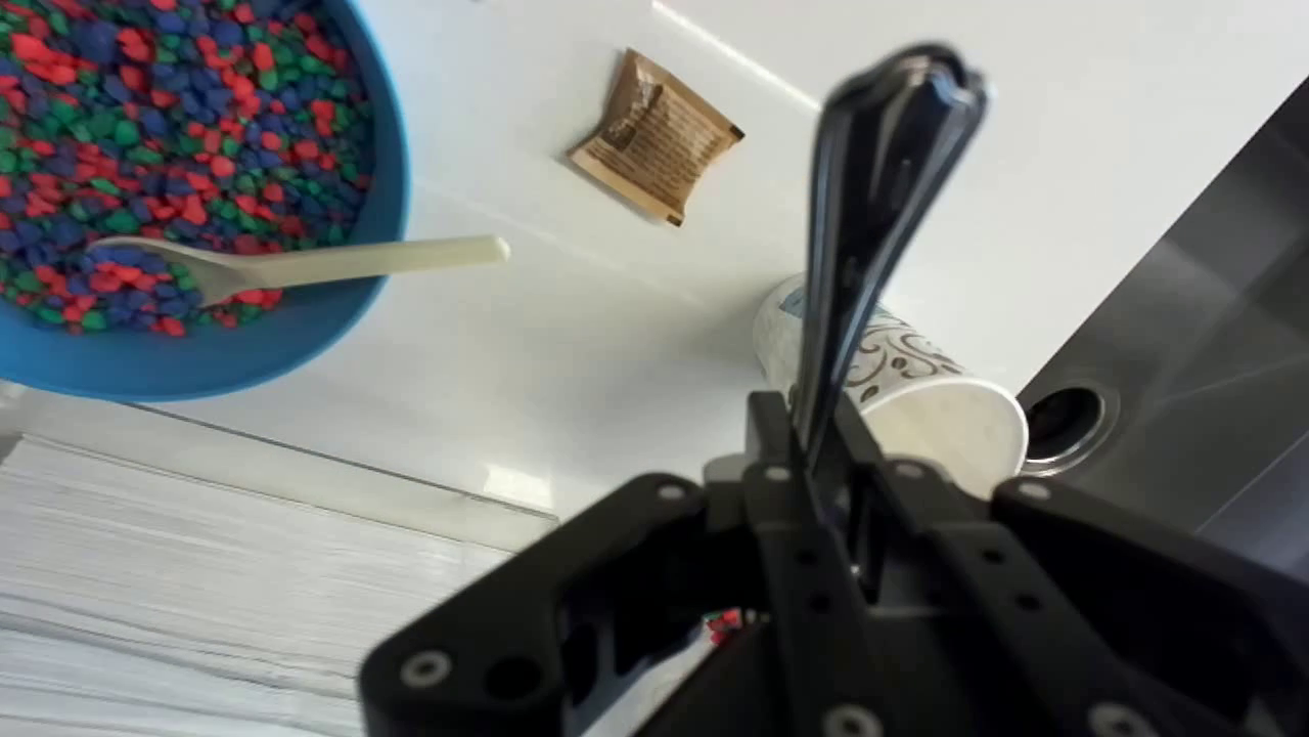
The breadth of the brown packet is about 47 millimeters.
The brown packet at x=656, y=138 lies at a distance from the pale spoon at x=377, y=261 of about 122 millimeters.
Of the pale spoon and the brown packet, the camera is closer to the pale spoon.
